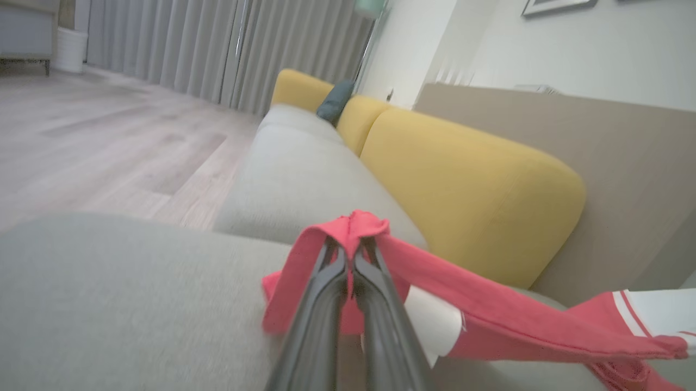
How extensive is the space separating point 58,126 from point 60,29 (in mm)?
1586

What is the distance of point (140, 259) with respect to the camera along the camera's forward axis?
0.313 m

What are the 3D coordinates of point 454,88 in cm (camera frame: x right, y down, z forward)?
(59.7, -66.4, 147.0)

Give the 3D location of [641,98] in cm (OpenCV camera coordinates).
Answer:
(103.5, -38.4, 87.1)

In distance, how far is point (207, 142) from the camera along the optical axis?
193.2cm

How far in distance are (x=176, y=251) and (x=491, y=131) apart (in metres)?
1.230

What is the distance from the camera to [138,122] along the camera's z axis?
1.802 meters

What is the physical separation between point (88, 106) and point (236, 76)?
1816mm

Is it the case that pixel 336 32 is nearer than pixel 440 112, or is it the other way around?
pixel 440 112

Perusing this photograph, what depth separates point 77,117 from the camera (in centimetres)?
151.9

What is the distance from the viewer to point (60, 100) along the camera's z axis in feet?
5.449

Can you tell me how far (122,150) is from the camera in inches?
53.57

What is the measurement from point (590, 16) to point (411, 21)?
1465 mm

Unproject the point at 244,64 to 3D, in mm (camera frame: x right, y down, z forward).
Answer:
(-1269, -1748, 3208)

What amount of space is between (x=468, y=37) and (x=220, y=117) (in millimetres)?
2381

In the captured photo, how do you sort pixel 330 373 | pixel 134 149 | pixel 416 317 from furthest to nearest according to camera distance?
1. pixel 134 149
2. pixel 416 317
3. pixel 330 373

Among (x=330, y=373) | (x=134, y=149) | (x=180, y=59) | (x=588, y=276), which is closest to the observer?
(x=330, y=373)

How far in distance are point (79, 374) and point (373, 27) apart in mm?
3891

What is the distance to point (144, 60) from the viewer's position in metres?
2.957

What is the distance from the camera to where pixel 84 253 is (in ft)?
0.962

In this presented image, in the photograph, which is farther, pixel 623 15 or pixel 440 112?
pixel 440 112

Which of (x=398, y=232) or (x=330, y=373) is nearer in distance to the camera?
(x=330, y=373)

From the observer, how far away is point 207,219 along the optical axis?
1.091 metres
